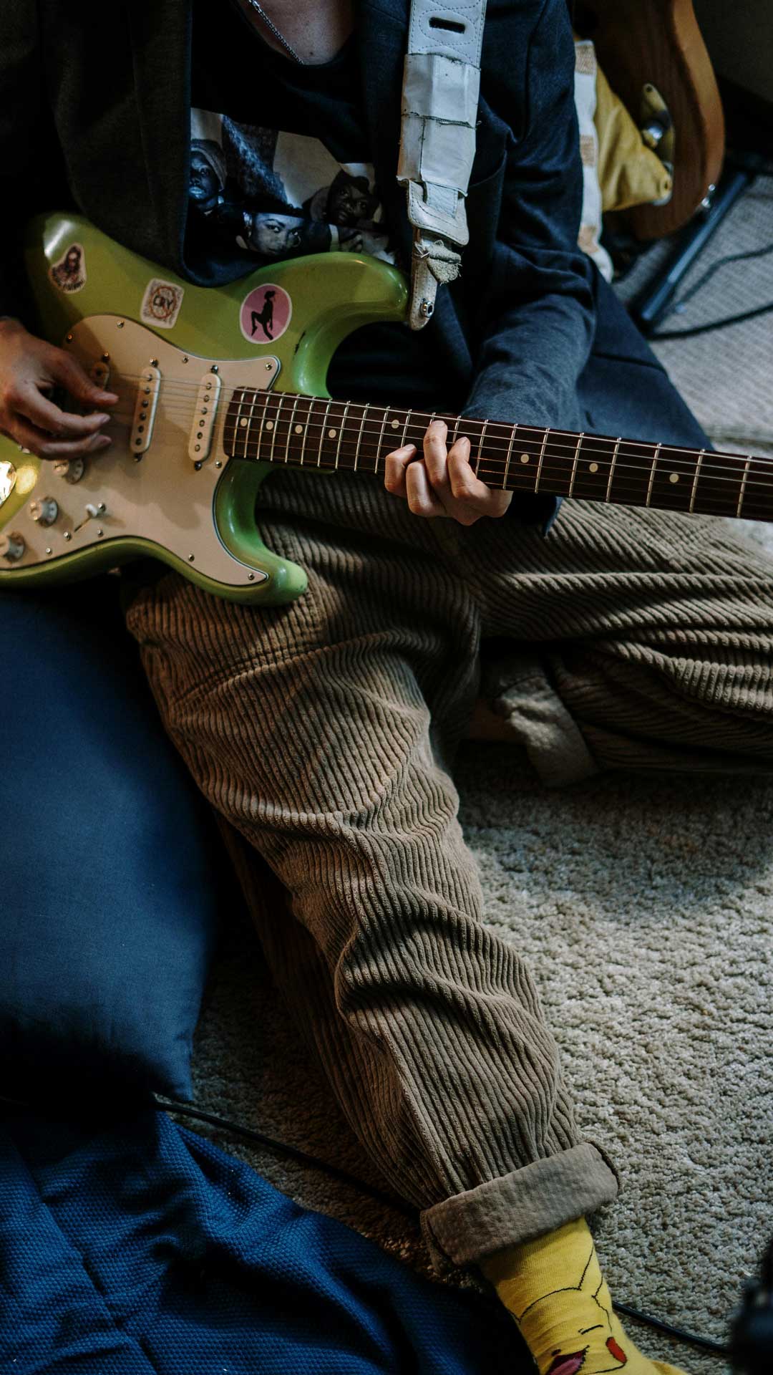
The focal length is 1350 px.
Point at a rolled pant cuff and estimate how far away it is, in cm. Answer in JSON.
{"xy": [517, 1206], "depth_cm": 103.3}
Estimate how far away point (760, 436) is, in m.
1.628
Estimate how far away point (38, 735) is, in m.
1.230
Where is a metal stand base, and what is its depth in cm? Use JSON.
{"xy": [692, 242], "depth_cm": 178.7}
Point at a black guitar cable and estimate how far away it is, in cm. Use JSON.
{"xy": [411, 1214], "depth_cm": 116.7}
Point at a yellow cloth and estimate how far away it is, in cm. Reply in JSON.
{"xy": [625, 155], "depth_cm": 157.9}
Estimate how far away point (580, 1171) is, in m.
1.064
